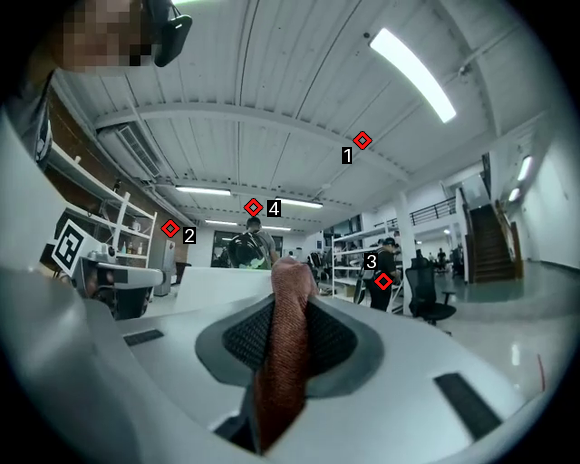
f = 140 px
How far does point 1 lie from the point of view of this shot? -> About 1.76 m from the camera.
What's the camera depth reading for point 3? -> It's roughly 1.66 m from the lens.
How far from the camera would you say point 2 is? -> 4.05 m or so.
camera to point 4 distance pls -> About 4.43 m from the camera.
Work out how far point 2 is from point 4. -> 3.24 m
